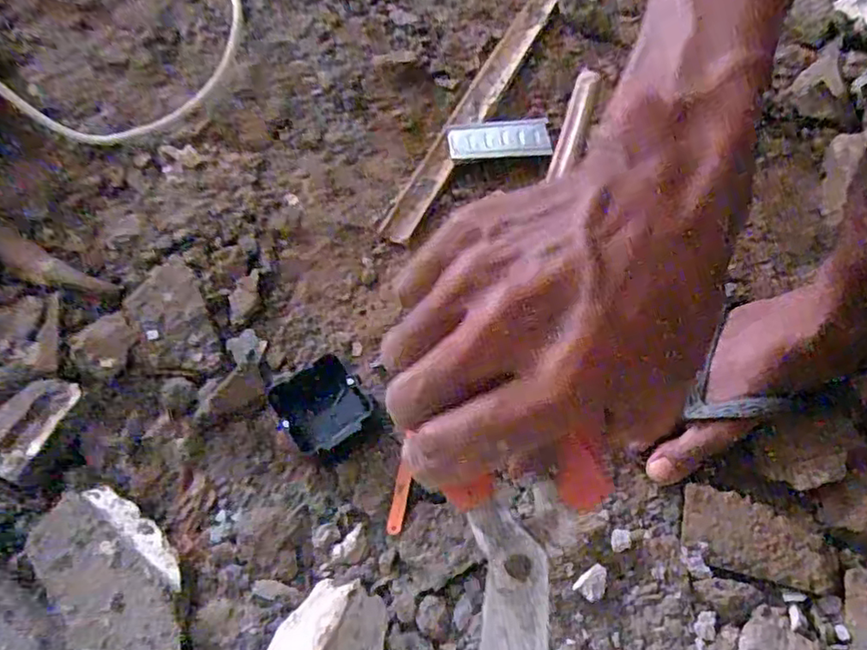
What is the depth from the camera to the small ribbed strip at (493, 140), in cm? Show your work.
Opposite edges: (447, 143), (550, 137)
Real size parallel to the image plane ≈ 10.1 cm
Apparent size = √((550 - 447)² + (143 - 137)²) = 103 px
Focal length ≈ 630 px
Depth = focal length × real size / apparent size = 630 × 10.1 / 103 = 61.8 cm
